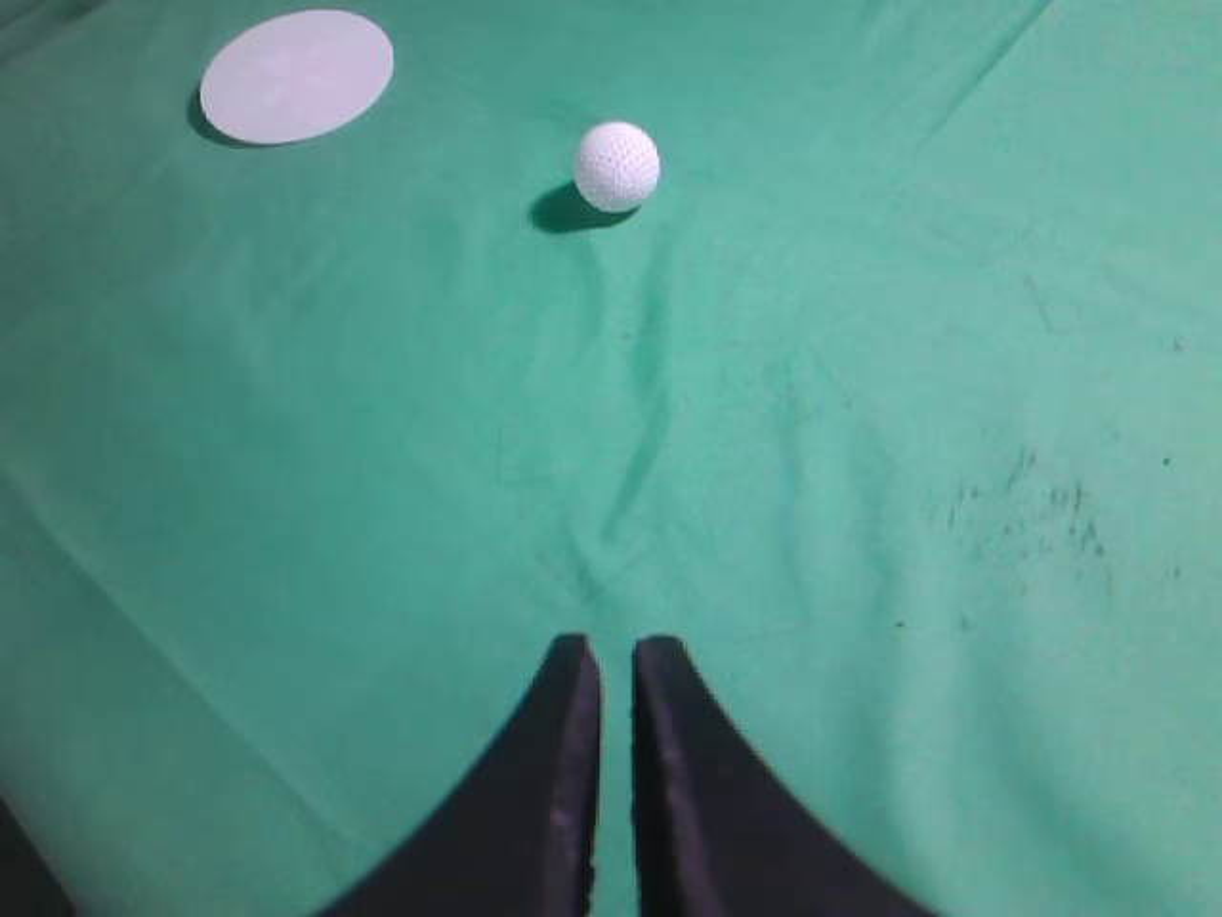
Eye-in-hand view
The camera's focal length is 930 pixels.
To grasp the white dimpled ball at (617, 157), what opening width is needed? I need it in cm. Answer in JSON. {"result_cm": 3.8}
